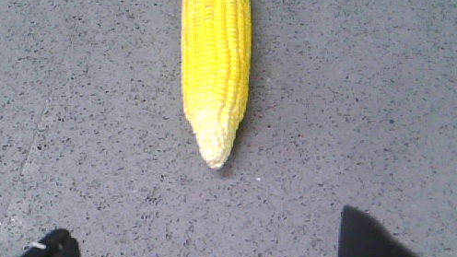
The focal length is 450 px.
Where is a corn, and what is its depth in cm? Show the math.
Pixel: (216, 2)
Edges: (181, 57), (250, 57)
Span in the image = 250 - 181 = 69 px
Actual span ≈ 4.5 cm
Depth = focal length * actual span / span in the image = 450 * 4.5 / 69 = 29.3 cm
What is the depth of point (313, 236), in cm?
26.3
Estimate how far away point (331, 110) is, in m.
0.315
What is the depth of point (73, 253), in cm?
10.9
